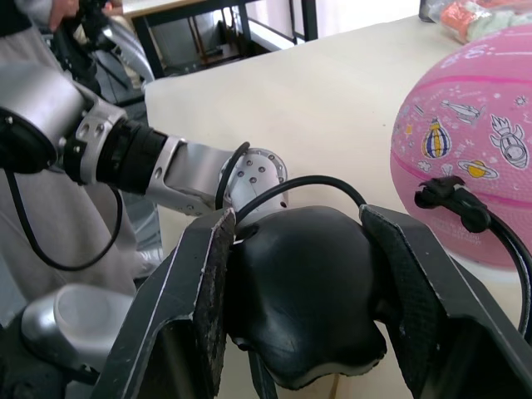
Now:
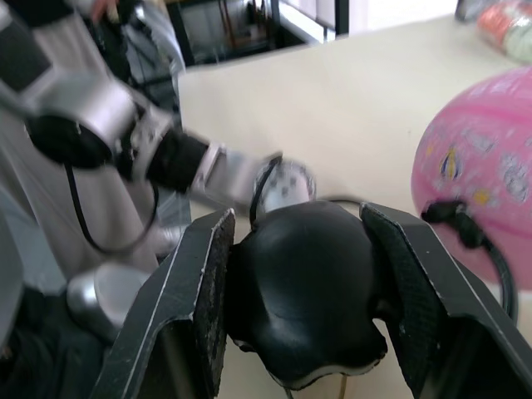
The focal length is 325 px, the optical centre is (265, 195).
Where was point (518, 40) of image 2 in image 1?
[481, 32]
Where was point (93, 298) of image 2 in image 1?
[52, 322]
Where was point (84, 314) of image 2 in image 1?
[41, 341]
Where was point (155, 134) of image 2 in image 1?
[105, 126]
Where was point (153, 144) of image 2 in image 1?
[102, 137]
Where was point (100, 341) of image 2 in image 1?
[59, 371]
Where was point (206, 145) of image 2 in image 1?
[164, 138]
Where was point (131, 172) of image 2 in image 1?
[80, 172]
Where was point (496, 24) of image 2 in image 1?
[459, 18]
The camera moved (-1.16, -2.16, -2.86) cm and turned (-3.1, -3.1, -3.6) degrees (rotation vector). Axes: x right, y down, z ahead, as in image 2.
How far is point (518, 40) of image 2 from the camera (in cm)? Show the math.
In image 1: (481, 32)
Lens distortion: too large to triangulate
Depth ≈ 55.3 cm
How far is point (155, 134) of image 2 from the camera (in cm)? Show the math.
In image 1: (105, 126)
Lens distortion: small
Without the rotation = (105, 126) rotated by (3.1, 3.1, 3.6) degrees = (129, 100)
Shift in y = 100 - 134 = -34 px
Pixels from centre = 100 - 195 = -95 px
Depth = (focal length × move down - pixels from centre × move ahead) / shift = (325 × (-2.16) - (-95) × (-2.86)) / (-34) = (-702 - 271.7) / (-34) = -973.7 / (-34) = 28.6 cm
